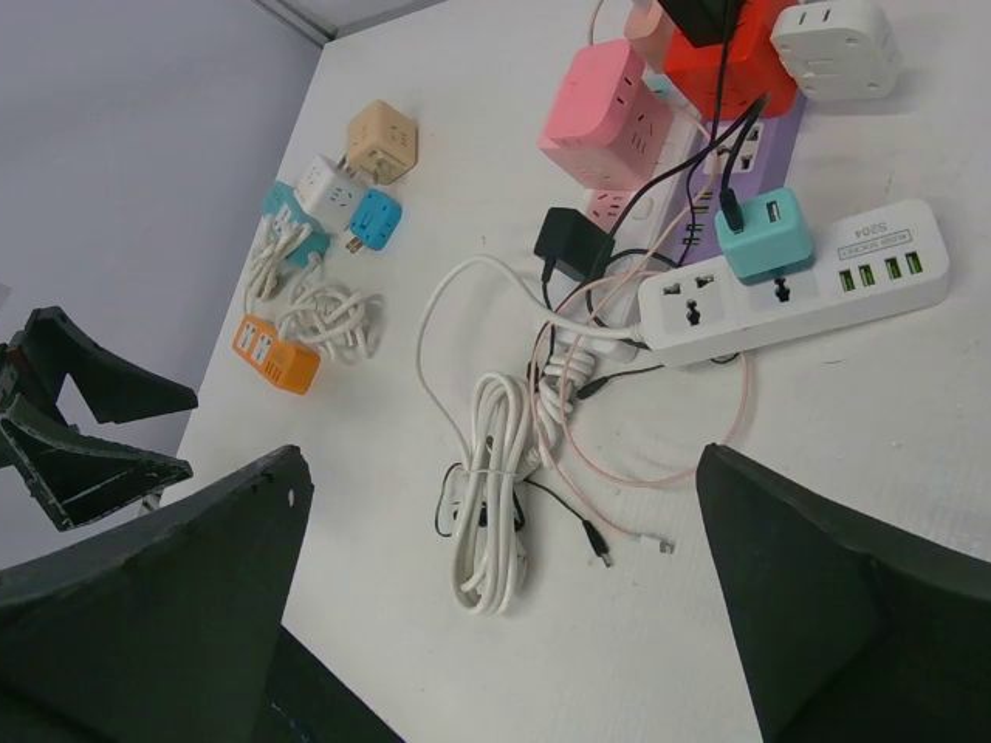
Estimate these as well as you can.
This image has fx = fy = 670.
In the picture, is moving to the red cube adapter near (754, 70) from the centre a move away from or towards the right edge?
towards
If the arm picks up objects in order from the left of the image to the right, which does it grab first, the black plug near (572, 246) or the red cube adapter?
the black plug
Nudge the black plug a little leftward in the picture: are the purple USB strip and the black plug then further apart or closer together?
further apart
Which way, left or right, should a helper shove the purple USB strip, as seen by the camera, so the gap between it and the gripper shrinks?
left
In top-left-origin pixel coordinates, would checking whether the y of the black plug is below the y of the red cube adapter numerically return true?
no
